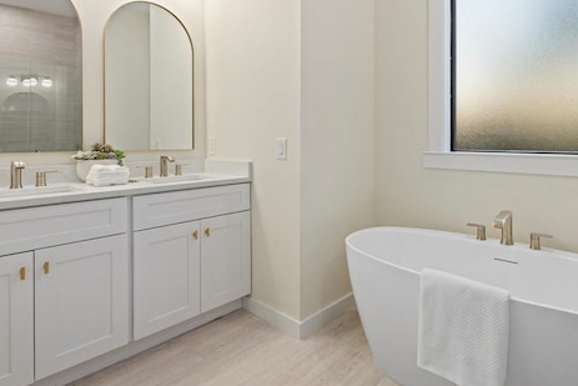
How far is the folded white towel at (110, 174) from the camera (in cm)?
192.9
